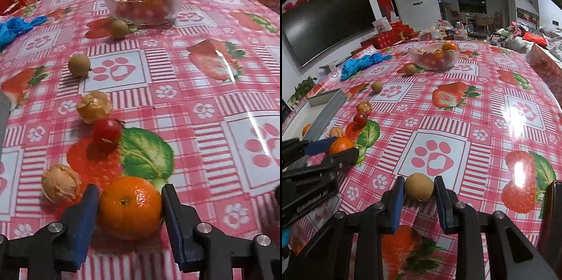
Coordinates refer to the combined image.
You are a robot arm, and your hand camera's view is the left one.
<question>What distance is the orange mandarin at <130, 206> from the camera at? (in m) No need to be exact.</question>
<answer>Roughly 0.10 m.</answer>
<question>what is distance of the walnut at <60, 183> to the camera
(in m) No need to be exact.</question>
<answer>Roughly 0.12 m.</answer>
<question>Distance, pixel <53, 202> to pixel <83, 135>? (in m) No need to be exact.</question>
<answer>Roughly 0.07 m.</answer>
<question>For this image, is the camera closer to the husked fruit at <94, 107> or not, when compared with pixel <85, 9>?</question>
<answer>Yes.</answer>
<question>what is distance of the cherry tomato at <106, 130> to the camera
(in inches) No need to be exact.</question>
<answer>Roughly 6 in.</answer>
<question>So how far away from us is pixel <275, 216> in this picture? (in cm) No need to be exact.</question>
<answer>Roughly 12 cm.</answer>
